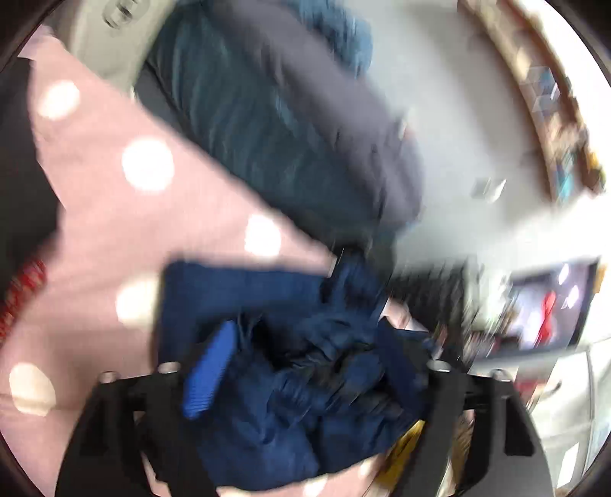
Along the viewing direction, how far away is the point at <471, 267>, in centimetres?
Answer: The depth is 112 cm.
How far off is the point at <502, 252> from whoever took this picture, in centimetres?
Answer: It's 109 cm away.
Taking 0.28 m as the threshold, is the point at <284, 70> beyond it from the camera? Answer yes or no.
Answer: Yes.
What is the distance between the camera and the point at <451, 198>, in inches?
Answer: Close to 46 in.
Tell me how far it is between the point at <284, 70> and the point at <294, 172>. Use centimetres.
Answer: About 37 cm, straight-line.
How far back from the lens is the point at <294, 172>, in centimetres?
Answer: Close to 79 cm.
